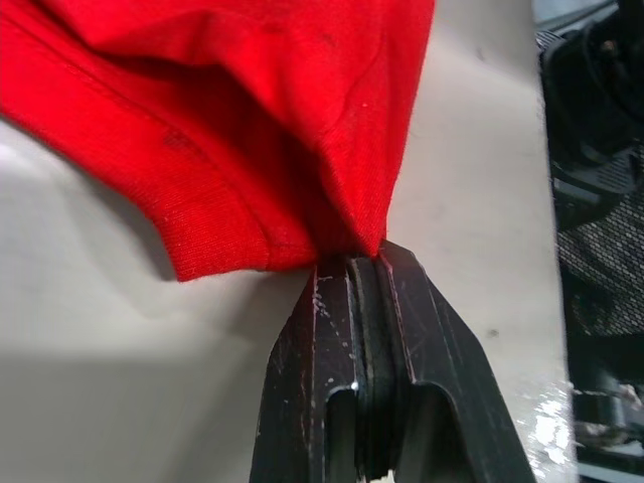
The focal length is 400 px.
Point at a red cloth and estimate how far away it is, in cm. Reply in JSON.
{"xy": [294, 118], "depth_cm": 7.7}
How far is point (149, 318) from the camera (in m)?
0.082
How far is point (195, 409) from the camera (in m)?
0.080
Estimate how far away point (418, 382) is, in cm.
5.6
